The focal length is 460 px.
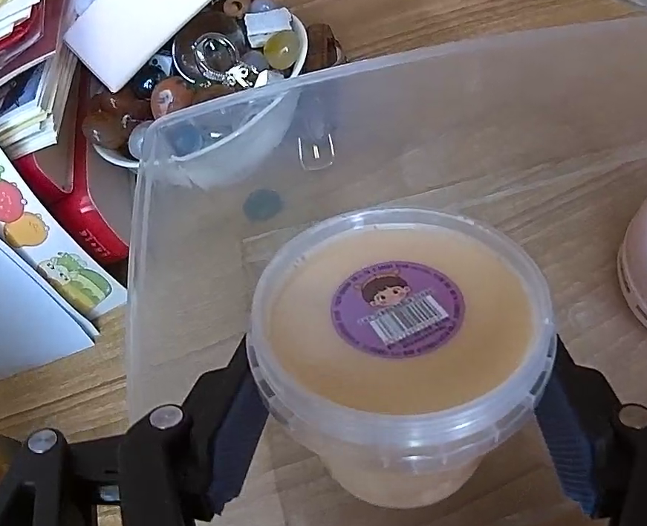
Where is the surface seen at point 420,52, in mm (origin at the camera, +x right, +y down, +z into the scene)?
(30, -67, 133)

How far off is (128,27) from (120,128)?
4.3 centimetres

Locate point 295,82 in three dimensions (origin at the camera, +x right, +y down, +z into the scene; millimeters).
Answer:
(-10, -57, 139)

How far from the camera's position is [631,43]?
130mm

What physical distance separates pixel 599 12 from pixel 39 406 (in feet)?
1.350

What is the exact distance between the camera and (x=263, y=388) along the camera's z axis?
0.089m

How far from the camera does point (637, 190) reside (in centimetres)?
17.1

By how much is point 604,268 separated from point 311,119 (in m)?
0.130

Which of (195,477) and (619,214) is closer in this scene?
(195,477)

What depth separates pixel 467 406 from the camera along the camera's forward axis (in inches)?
3.05

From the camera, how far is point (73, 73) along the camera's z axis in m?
0.152

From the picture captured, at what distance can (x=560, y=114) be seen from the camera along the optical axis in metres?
0.163

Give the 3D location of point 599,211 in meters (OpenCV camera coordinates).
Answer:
(0.119, -0.021, 0.171)

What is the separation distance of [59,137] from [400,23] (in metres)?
0.210

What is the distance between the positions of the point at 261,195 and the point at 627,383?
17.0 cm

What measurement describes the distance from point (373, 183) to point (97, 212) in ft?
0.388

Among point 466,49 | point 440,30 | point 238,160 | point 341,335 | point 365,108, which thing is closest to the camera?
point 341,335

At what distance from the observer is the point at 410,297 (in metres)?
0.100

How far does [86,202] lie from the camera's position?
164 millimetres

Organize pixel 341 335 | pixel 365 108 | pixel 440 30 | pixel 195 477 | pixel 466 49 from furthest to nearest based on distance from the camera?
pixel 440 30 → pixel 365 108 → pixel 466 49 → pixel 341 335 → pixel 195 477

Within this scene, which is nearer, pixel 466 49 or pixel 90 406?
pixel 466 49

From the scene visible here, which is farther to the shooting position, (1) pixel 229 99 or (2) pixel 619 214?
(2) pixel 619 214

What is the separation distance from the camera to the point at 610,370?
142 mm
